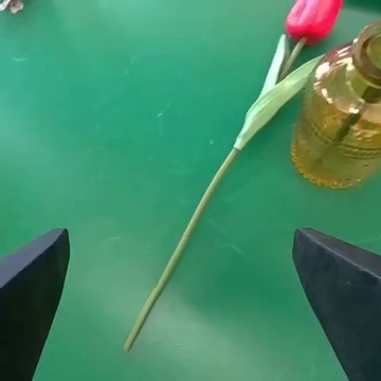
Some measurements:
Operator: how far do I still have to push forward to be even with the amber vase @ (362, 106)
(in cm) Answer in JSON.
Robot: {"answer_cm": 7.5}
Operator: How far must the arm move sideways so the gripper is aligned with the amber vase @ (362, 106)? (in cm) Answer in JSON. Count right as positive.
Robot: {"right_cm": 8.9}
